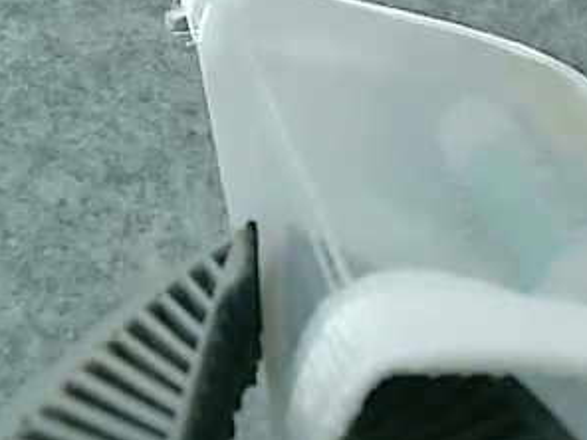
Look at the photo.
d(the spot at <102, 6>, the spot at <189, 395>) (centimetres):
20.5
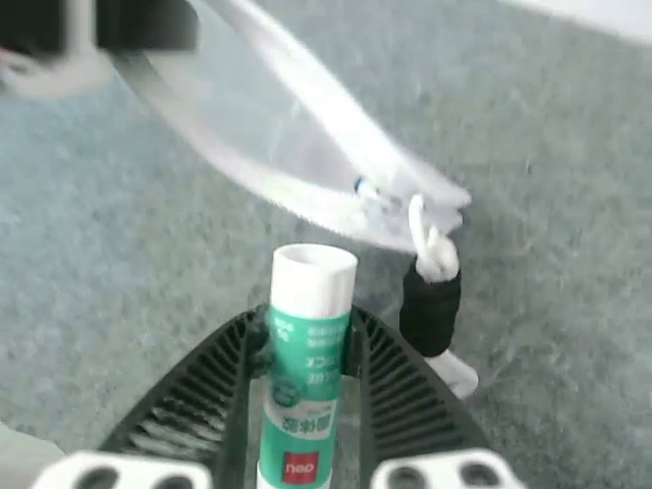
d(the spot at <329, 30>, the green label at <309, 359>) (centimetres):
40.6
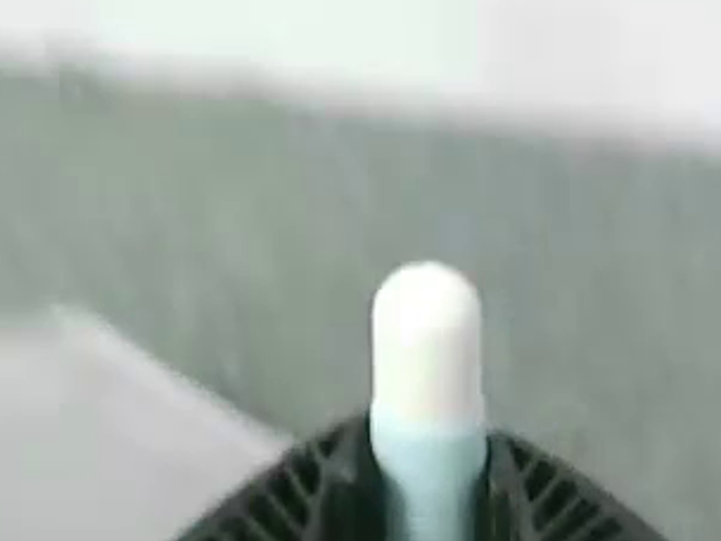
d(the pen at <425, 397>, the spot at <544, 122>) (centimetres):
41.4
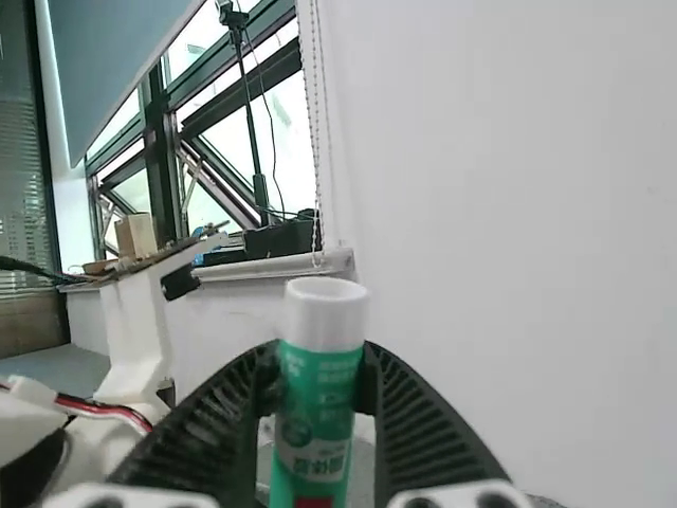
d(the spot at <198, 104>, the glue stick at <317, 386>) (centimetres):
122.3
